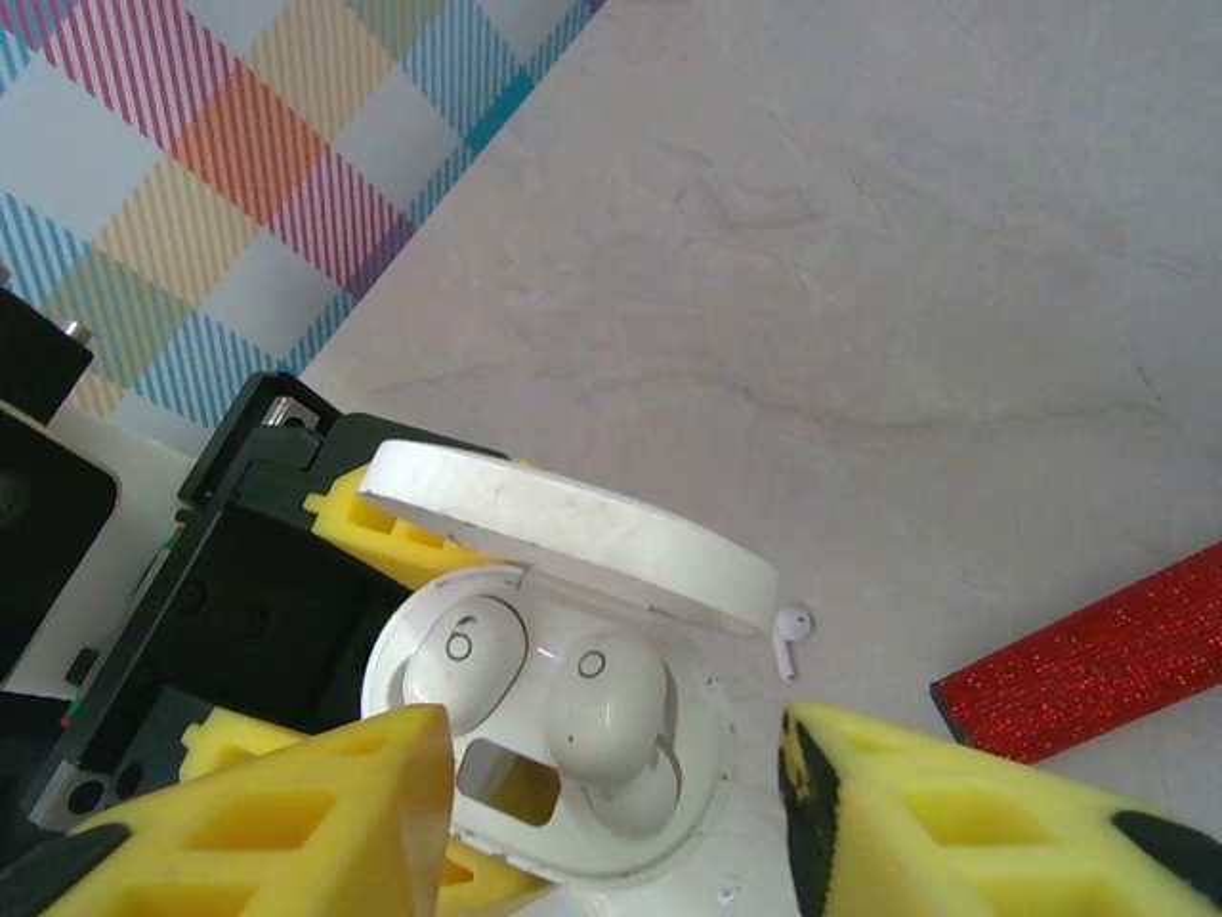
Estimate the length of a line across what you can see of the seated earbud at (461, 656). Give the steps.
Actual size: about 1.5 cm
Opposite edges: (426, 633), (509, 688)
Apparent size = sqrt((509 - 426)^2 + (688 - 633)^2) = 100 px
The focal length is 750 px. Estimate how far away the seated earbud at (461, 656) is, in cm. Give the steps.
Depth = focal length * actual size / apparent size = 750 * 1.5 / 100 = 11.2 cm
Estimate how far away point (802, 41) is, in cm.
50.2
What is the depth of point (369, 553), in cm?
13.6
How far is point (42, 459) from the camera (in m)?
0.113
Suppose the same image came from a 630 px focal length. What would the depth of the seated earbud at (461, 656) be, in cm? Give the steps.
Depth = focal length * actual size / apparent size = 630 * 1.5 / 100 = 9.4 cm
